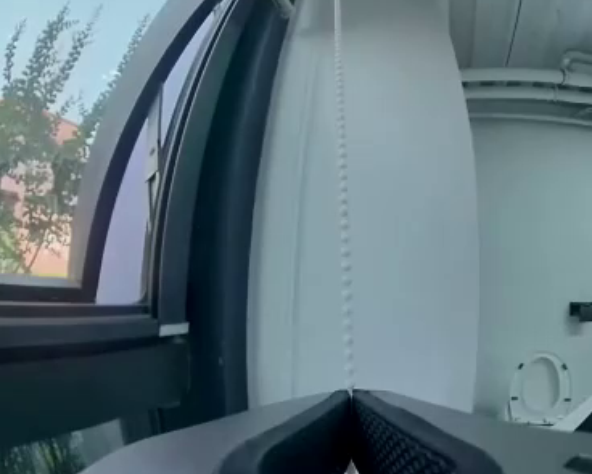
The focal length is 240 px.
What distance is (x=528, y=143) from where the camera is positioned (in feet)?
4.46

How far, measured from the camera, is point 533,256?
119.0 centimetres

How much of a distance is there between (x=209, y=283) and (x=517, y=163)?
2.19 meters

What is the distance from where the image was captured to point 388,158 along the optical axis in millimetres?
217

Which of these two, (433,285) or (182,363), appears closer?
(433,285)

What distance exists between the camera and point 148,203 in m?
0.30

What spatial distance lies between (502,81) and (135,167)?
2.22 m

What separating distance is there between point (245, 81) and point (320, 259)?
0.25 m

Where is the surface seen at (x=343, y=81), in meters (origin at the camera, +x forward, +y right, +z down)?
(0.267, 0.050, -0.190)

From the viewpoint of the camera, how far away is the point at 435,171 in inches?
7.51

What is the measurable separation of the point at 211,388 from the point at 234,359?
0.04 m

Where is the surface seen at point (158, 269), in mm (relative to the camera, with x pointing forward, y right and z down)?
(223, -132, 28)

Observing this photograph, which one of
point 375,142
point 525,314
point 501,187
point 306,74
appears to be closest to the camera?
point 375,142

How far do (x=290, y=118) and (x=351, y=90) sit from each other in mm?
80

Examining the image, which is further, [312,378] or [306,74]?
[306,74]

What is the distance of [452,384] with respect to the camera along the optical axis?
0.15m

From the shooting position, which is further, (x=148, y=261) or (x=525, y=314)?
(x=525, y=314)

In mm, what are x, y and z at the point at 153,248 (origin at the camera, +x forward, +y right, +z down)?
(230, -140, 8)

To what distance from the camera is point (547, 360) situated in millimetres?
819

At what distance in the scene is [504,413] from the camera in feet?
2.85

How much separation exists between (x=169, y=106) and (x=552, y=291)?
2148mm

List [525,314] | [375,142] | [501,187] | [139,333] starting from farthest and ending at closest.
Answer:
[501,187]
[525,314]
[375,142]
[139,333]

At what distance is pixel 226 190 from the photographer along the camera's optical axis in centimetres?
26.5
